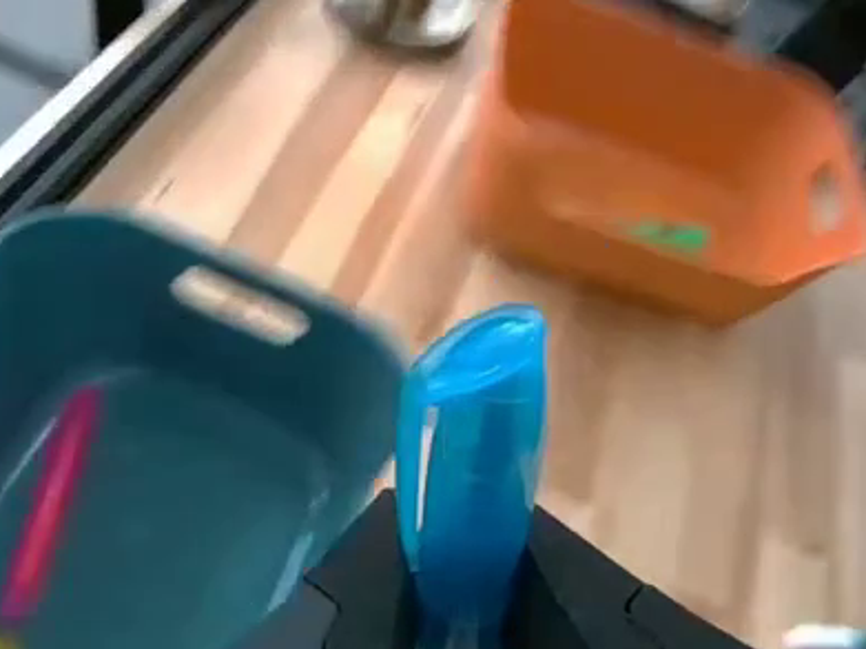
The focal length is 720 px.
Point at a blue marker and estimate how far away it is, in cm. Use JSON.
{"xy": [477, 375], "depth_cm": 6.9}
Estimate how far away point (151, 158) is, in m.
0.358
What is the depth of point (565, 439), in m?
0.340
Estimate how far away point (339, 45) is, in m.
0.442
